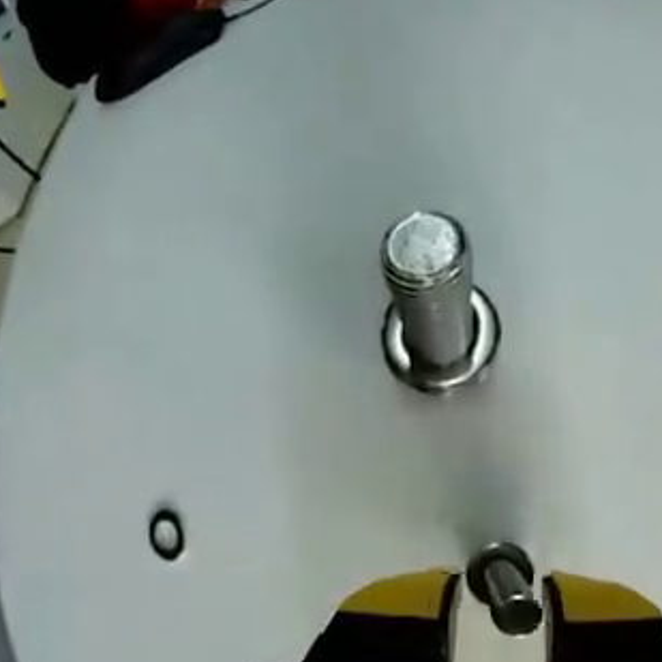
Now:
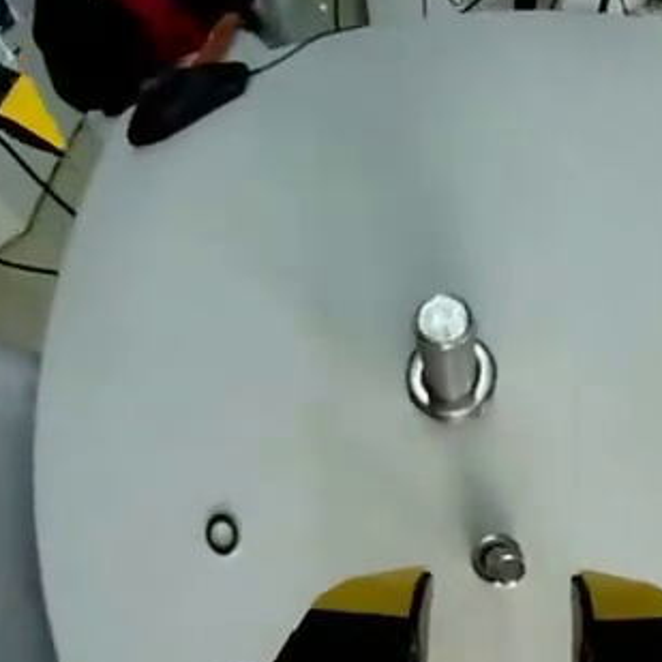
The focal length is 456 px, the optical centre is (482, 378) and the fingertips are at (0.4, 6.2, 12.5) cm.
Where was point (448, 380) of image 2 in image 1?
[437, 338]
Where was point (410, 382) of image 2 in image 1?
[387, 344]
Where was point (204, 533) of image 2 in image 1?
[148, 532]
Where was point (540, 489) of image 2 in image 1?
[547, 478]
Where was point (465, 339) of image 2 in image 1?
[457, 274]
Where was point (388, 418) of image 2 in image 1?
[362, 392]
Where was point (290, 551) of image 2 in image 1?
[248, 557]
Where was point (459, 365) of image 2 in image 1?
[451, 318]
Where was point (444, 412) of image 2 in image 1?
[433, 382]
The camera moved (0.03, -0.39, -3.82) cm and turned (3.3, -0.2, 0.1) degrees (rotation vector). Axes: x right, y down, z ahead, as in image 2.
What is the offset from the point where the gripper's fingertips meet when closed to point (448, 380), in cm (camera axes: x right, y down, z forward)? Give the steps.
In image 1: (437, 338)
Lens distortion: small
Corrected for the turn = (437, 338) rotated by (-3.3, 0.2, -0.1) degrees = (439, 364)
Disparity in y = 364 - 380 = -16 px
Pixels from centre = 364 - 378 = -14 px
Depth = (focal length * move down - pixels from centre * move ahead) / disparity = (456 * (-0.39) - (-14) * (-3.82)) / (-16) = (-177.84 - 53.48) / (-16) = -231.32 / (-16) = 14.5 cm
Right of the camera = (x - centre x) * depth / focal length = (448 - 482) * 14.5 / 456 = -1.1 cm
Down from the camera = (y - centre y) * depth / focal length = (380 - 378) * 14.5 / 456 = 0.1 cm
Offset = (right, down, depth) - fingertips = (-1.1, 0.1, 14.5) - (0.4, 6.2, 12.5) = (-1.5, -6.1, 2.0) cm
Is that point where the fingertips would close? no
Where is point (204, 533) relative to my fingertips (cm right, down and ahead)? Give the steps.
In image 1: (148, 532)
Lens distortion: too large to triangulate
Estimated depth: about 16.9 cm
Right of the camera: about -12.5 cm
Down from the camera: about 6.9 cm
Offset = (right, down, depth) - fingertips = (-12.5, 6.9, 16.9) - (0.4, 6.2, 12.5) = (-12.9, 0.7, 4.4) cm
Is that point where the fingertips would close? no
